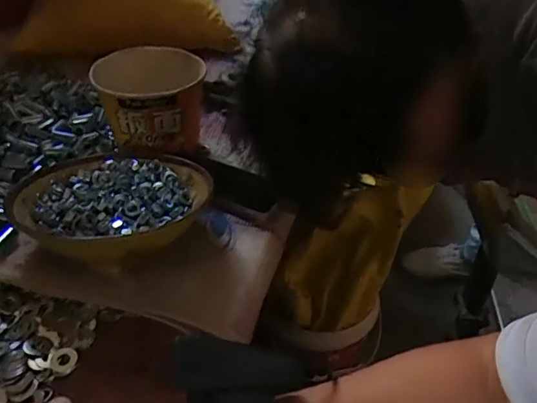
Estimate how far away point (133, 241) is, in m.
0.480
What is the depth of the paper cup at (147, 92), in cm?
66.2
